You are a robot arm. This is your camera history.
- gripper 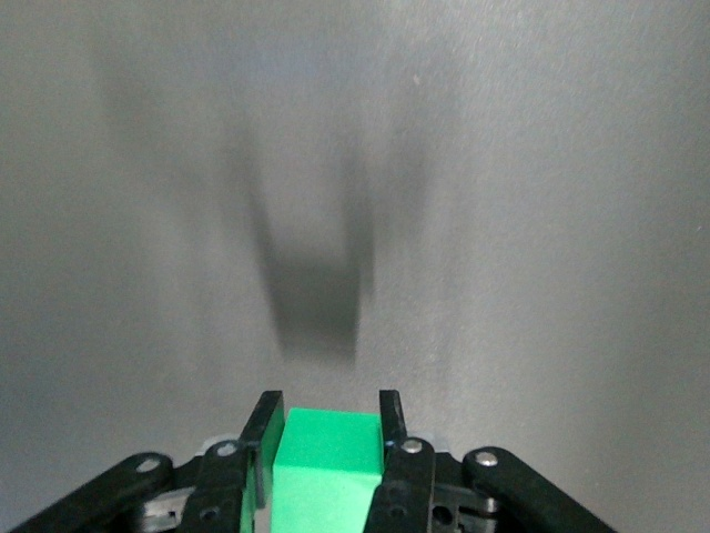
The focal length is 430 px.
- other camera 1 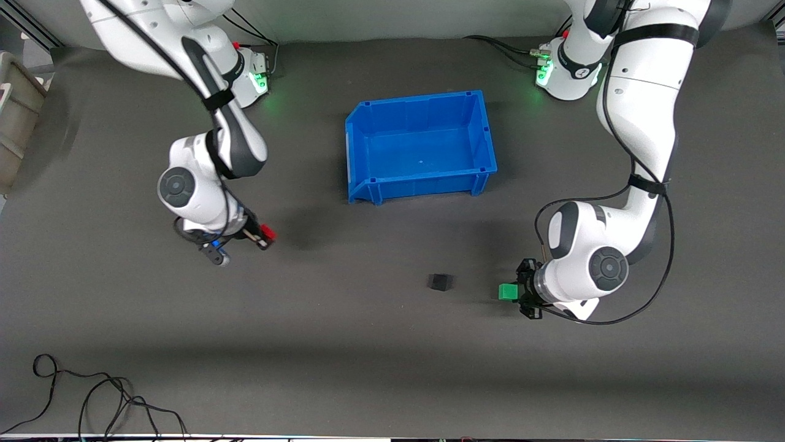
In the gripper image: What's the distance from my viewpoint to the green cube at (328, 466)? That's 12.4 cm.
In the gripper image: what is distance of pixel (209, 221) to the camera About 18.9 cm from the camera.
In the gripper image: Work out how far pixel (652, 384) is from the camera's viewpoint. Estimated at 20.2 cm.
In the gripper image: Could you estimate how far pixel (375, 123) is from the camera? The camera is 17.1 cm from pixel (375, 123).
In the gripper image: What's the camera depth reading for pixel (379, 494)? It's 9.1 cm away.
